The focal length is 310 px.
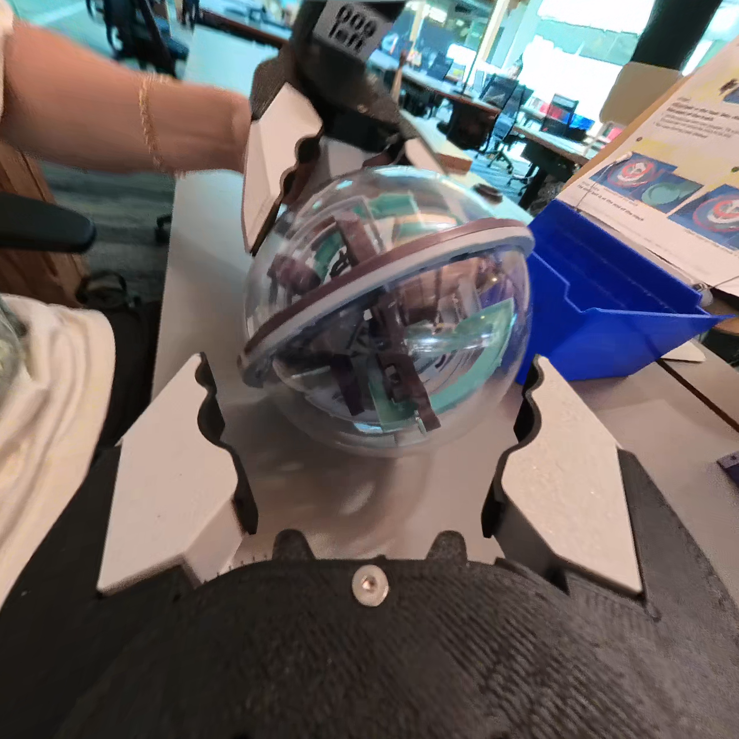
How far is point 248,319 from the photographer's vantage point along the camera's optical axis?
135 millimetres

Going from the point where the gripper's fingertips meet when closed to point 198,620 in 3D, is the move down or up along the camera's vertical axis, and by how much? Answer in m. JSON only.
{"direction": "down", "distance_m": 0.051}

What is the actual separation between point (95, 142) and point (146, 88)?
0.211 ft

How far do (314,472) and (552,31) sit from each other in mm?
7281

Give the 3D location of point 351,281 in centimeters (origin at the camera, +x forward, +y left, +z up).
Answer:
(9.9, 0.6, 2.8)

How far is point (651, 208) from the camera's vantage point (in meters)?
0.39

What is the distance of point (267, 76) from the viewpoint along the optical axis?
0.16 m

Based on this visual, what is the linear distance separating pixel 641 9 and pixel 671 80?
5002 millimetres

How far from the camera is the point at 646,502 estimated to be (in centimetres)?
6.7

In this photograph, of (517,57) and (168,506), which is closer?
(168,506)

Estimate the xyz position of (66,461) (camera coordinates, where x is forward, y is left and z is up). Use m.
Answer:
(0.215, 0.210, -0.064)

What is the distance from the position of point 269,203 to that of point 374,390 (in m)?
0.09

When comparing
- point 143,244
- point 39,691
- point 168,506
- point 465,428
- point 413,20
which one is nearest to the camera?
point 39,691

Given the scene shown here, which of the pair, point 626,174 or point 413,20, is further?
point 413,20

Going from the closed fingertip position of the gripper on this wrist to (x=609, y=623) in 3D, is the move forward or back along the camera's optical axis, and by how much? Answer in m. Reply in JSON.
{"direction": "back", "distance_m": 0.104}

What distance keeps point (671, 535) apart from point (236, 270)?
344 mm

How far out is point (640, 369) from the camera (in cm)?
39.7

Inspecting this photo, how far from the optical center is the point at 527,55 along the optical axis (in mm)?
4673

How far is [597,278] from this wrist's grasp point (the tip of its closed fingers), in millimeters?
416

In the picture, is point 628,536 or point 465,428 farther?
point 465,428

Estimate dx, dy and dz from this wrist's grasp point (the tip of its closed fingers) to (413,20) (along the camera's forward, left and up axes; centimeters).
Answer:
(438.8, -64.5, 509.5)

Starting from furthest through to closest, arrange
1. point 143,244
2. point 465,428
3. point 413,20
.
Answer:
point 413,20 → point 143,244 → point 465,428

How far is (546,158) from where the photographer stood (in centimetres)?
196.4

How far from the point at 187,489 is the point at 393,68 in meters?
4.72

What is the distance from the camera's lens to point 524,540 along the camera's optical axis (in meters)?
0.06

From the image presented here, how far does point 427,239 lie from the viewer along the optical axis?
10.1 centimetres

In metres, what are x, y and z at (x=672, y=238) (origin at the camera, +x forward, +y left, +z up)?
(0.367, -0.359, 0.156)
